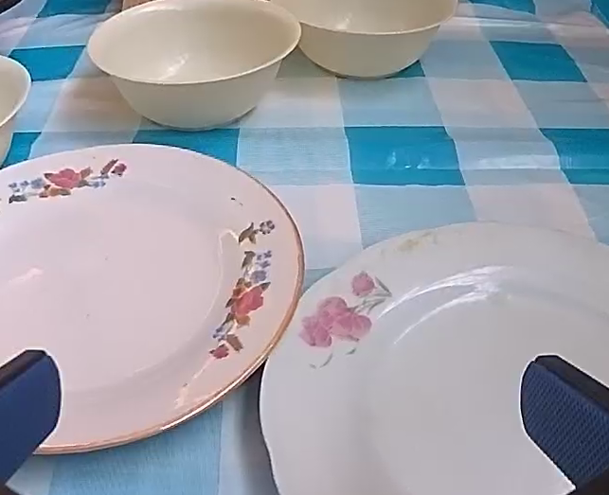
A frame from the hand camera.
What depth does the camera see pixel (x=74, y=10) at, in cm? A rough figure will do. Leave out the unit. Answer: 51
distance pixel (x=602, y=291) and pixel (x=86, y=494)
(in cm) A rough figure will do. Leave out the unit. Answer: 21
When you look at this photo, can you tell me which of the two, pixel (x=547, y=152) or pixel (x=602, y=291), is positioned farther away from the camera that took it? Answer: pixel (x=547, y=152)
